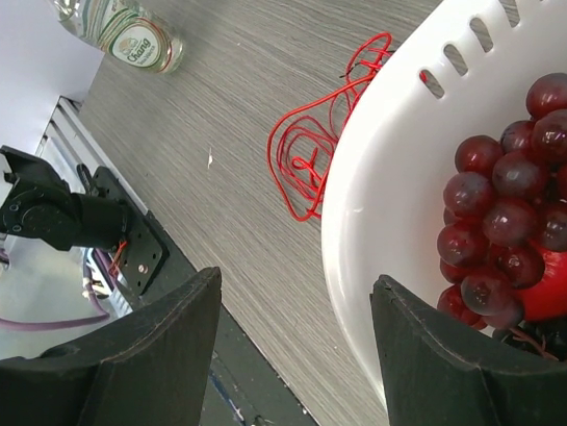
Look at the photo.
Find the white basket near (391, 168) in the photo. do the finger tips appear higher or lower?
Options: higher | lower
lower
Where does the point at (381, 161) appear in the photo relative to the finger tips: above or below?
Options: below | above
above
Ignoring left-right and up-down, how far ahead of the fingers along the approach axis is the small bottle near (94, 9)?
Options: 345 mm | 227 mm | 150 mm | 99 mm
345 mm
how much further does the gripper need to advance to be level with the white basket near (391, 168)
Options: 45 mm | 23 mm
45 mm
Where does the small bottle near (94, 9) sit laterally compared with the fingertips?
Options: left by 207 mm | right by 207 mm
left by 207 mm
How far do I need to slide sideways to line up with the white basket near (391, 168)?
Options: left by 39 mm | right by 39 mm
right by 39 mm
